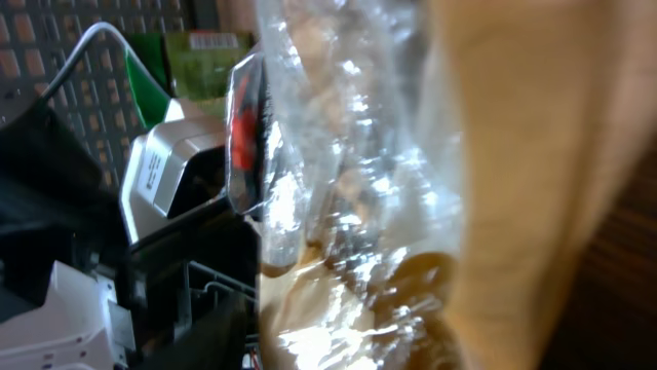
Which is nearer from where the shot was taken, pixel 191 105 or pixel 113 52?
pixel 191 105

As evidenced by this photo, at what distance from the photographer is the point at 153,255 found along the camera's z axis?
0.161 m

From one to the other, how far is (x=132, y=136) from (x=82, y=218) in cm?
25.7

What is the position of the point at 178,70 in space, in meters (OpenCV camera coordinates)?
(-0.096, -0.074, 0.217)

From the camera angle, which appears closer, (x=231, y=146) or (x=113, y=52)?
(x=231, y=146)

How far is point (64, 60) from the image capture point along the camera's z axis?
37.9cm

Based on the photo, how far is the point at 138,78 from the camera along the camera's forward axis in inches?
8.39

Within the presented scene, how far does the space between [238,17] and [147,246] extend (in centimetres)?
21.7

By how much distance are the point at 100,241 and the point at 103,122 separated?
27.9cm

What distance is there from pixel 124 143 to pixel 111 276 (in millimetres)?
326

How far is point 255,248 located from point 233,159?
58mm

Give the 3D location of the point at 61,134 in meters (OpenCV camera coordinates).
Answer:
(-0.152, -0.029, 0.189)

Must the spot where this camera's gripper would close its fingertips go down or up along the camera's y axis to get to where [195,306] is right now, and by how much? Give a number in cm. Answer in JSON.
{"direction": "down", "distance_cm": 3.1}

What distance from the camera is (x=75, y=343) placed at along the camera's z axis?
1.132 ft

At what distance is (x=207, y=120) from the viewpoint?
163mm

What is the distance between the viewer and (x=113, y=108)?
1.348 ft

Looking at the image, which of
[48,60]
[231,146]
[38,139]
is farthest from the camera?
[48,60]

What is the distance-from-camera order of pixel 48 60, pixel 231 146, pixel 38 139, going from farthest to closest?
pixel 48 60 > pixel 38 139 > pixel 231 146

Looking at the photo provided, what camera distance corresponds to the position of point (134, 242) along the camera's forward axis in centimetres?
16.7

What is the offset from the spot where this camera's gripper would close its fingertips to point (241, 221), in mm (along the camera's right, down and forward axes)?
(-50, -13, 105)

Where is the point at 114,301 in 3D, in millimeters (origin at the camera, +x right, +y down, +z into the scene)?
(-102, 57, 160)

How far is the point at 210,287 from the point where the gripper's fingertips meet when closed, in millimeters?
99

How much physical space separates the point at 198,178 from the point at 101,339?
310 mm

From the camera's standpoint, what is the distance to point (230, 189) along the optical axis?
0.159m

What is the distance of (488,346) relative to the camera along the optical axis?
0.201 feet

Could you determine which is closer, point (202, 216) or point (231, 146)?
point (231, 146)
